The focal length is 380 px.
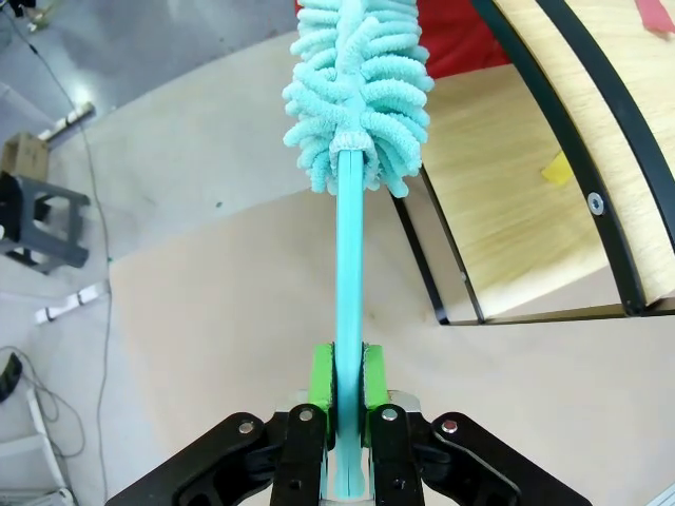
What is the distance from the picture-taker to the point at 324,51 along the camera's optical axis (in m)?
0.14

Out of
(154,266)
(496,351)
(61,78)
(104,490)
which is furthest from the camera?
(61,78)

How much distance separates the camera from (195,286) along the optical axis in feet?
1.47

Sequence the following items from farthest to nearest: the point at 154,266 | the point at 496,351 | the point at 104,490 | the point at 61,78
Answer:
the point at 61,78 > the point at 104,490 > the point at 154,266 > the point at 496,351

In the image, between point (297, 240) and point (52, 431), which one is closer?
point (297, 240)

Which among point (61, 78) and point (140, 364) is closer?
point (140, 364)

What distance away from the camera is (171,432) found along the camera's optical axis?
415mm

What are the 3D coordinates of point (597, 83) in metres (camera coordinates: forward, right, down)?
(0.096, 0.083, -0.058)

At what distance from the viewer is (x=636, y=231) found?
9.2cm

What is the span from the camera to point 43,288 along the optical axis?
139.3 centimetres

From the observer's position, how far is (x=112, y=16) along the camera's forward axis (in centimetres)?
168.4

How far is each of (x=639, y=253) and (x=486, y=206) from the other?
0.624ft

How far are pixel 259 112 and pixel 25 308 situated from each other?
4.785ft

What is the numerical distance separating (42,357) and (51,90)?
152.0 cm

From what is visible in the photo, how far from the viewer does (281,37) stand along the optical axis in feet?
5.04

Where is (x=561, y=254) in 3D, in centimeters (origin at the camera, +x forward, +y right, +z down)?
(26.7, 17.2, -0.4)

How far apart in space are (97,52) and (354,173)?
235.6cm

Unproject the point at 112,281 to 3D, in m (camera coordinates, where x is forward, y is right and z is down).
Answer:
(0.456, -0.313, 0.030)

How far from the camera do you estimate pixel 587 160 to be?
99 millimetres

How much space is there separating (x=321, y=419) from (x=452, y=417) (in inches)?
1.48

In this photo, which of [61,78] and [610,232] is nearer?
[610,232]

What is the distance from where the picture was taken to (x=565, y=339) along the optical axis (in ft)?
1.34

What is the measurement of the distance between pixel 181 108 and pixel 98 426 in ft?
4.68
